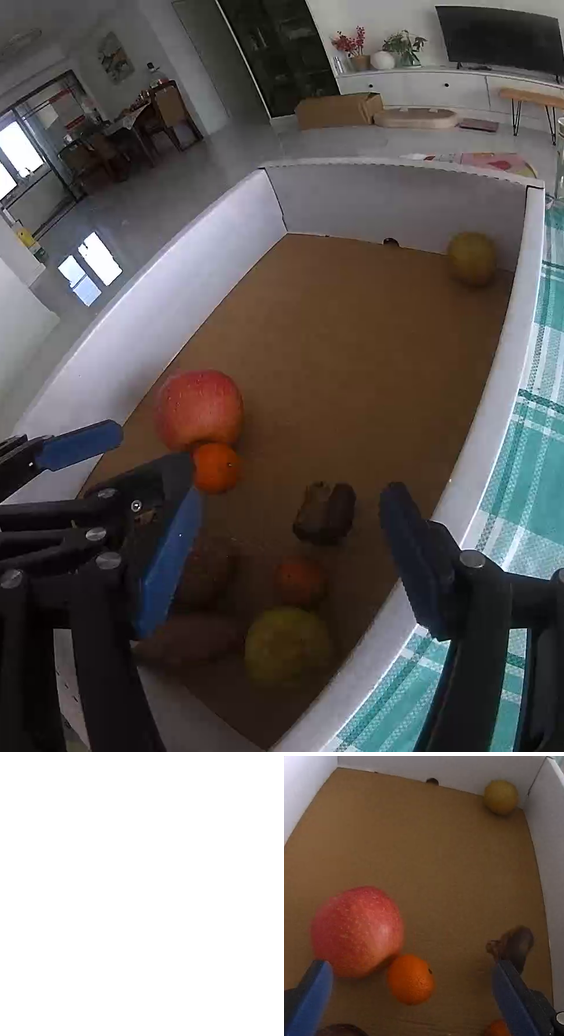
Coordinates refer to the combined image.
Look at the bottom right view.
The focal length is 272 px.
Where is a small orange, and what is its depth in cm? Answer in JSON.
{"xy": [411, 979], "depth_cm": 16.3}
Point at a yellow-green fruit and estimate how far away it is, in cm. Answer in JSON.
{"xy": [501, 798], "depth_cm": 32.3}
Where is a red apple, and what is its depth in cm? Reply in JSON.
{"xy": [357, 931], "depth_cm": 15.9}
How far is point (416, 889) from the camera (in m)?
0.26
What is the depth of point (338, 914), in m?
0.16
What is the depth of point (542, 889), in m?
0.29
